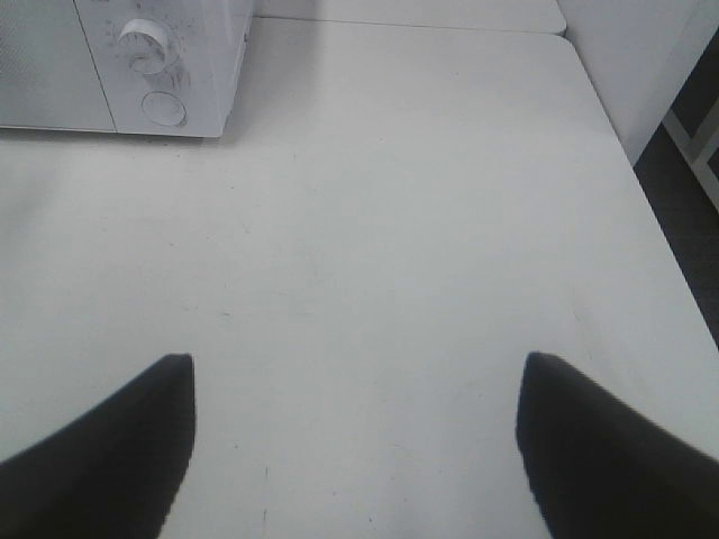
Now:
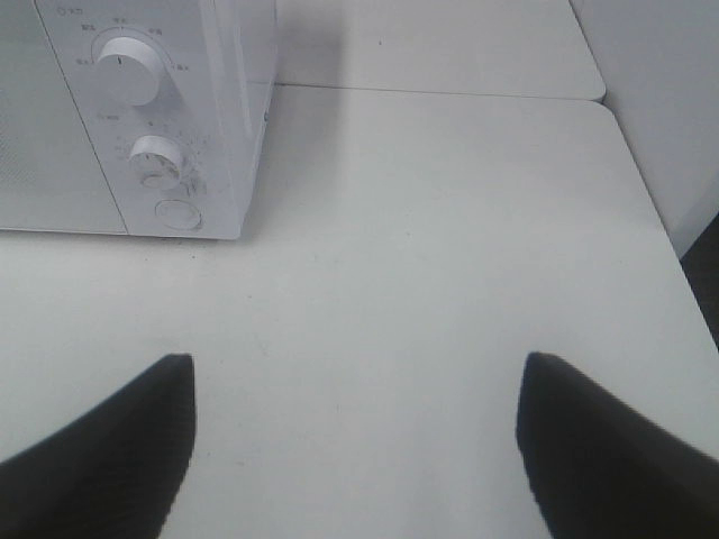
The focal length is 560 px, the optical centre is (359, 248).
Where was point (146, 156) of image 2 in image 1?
[134, 36]
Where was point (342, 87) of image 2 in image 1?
[318, 19]
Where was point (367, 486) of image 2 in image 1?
[341, 335]
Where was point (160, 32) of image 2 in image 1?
out of view
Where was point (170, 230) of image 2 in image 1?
[156, 127]
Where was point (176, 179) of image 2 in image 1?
[163, 63]
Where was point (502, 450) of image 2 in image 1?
[464, 308]
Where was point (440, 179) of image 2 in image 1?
[411, 96]
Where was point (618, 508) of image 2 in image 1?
on the gripper
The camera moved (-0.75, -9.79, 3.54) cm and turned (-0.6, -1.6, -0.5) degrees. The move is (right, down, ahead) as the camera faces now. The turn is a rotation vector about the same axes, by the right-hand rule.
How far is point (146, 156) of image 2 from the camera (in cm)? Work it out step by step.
Same point in image 1: (134, 36)
Lens distortion: small
Corrected for the turn = (134, 36) rotated by (0.6, 1.6, 0.5) degrees = (153, 30)
Disparity in y = 30 - 156 = -126 px
Pixels from centre = 30 - 248 = -218 px
Depth = (focal length × move down - pixels from centre × move ahead) / disparity = (560 × (-9.79) - (-218) × 3.54) / (-126) = (-5482.4 - (-771.72)) / (-126) = -4710.68 / (-126) = 37.4 cm
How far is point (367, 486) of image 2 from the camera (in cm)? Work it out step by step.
Same point in image 1: (341, 335)
Lens distortion: small
Corrected for the turn = (341, 335) rotated by (0.6, 1.6, 0.5) degrees = (356, 329)
Disparity in y = 329 - 486 = -157 px
Pixels from centre = 329 - 248 = 81 px
Depth = (focal length × move down - pixels from centre × move ahead) / disparity = (560 × (-9.79) - 81 × 3.54) / (-157) = (-5482.4 - 286.74) / (-157) = -5769.14 / (-157) = 36.7 cm
